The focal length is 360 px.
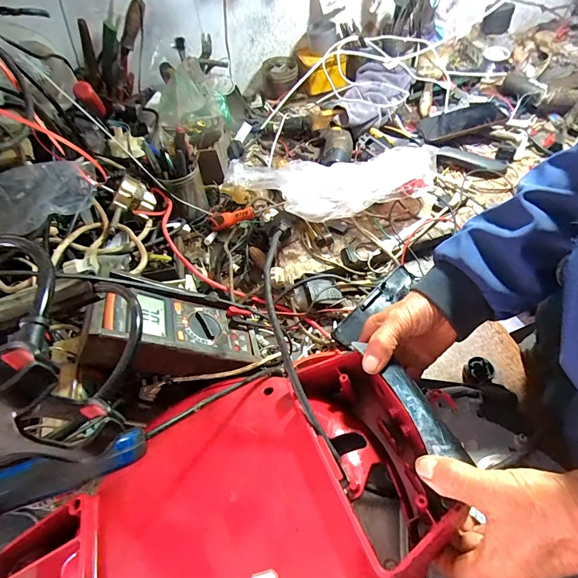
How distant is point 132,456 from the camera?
0.260 m

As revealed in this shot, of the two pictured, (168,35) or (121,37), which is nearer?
(121,37)

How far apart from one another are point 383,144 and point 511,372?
44.8cm

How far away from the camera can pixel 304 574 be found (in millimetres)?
271

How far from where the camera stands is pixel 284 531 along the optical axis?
29.4 centimetres

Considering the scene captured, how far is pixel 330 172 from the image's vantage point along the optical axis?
0.574 metres

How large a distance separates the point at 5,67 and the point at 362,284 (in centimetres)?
53.3

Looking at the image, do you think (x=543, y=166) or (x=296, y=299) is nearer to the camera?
(x=543, y=166)

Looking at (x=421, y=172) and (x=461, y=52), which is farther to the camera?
(x=461, y=52)

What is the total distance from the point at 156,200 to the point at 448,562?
608mm

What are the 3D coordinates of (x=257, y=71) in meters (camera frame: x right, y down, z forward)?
(-0.076, -0.532, 0.880)

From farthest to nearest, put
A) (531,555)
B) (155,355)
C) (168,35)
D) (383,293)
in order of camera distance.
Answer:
(168,35) → (383,293) → (155,355) → (531,555)

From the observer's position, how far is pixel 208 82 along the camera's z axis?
2.223 ft

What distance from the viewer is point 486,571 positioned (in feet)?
0.818

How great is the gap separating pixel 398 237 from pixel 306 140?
1.012ft

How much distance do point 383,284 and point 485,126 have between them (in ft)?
1.501

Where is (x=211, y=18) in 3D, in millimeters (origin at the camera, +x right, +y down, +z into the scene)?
(-161, -558, 742)

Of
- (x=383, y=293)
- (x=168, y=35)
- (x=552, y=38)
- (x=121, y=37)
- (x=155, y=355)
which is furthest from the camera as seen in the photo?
(x=552, y=38)

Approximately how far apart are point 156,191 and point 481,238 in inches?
19.96

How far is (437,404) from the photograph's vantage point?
401 millimetres

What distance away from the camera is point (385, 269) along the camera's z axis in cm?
58.6

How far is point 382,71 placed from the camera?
2.676 feet

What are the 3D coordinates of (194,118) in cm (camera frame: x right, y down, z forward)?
(-19.3, -34.8, 73.4)
